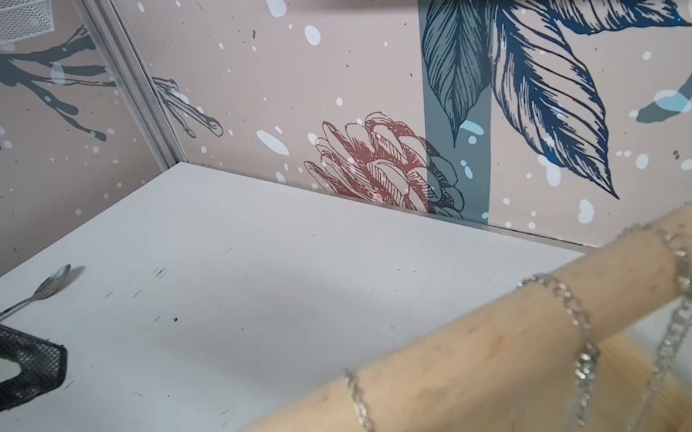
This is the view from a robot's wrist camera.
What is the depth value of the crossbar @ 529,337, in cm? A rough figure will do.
The crossbar @ 529,337 is at a depth of 8 centimetres.
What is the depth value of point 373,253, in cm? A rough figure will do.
Point 373,253 is at a depth of 49 centimetres.
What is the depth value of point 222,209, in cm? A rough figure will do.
Point 222,209 is at a depth of 64 centimetres.
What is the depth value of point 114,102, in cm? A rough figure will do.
Point 114,102 is at a depth of 76 centimetres.
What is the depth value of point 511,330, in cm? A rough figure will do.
Point 511,330 is at a depth of 8 centimetres.
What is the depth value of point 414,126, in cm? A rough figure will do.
Point 414,126 is at a depth of 51 centimetres.
